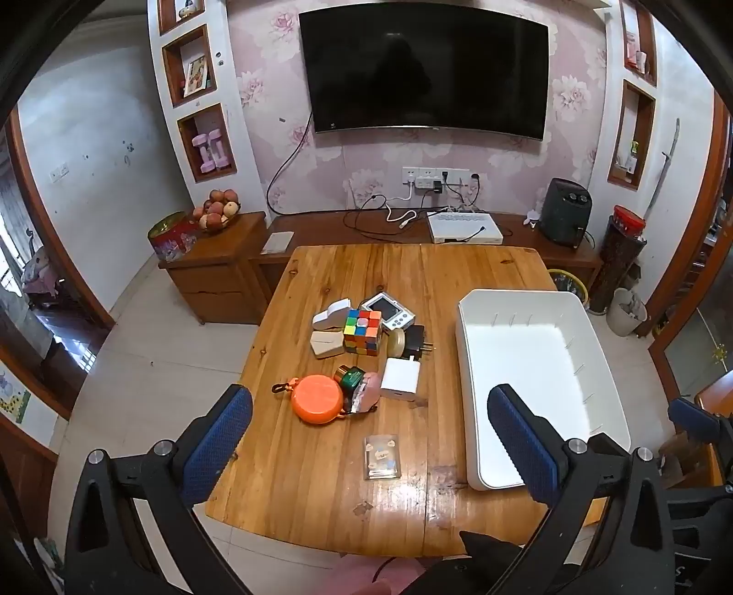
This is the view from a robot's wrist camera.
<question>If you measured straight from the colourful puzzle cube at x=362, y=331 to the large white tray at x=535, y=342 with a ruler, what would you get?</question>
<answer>323 mm</answer>
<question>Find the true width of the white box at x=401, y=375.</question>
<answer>54 mm</answer>
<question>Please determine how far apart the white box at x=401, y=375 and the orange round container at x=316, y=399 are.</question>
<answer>130 mm</answer>
